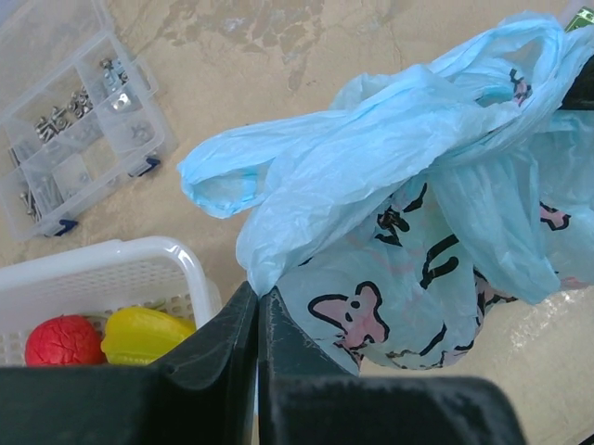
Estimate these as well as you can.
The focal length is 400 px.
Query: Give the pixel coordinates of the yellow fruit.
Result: (148, 334)
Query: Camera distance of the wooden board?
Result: Not visible.
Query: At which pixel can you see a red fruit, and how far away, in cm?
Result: (63, 338), 34.7 cm
